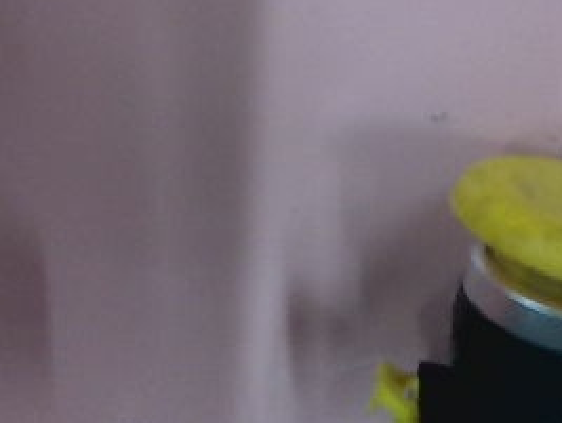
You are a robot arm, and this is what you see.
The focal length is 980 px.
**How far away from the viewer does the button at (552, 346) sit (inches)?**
5.3 inches

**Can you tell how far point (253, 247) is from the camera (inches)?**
6.7 inches

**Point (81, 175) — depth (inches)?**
6.6 inches

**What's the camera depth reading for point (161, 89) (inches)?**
6.4 inches

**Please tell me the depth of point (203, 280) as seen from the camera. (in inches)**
6.8 inches

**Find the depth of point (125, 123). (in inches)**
6.5 inches

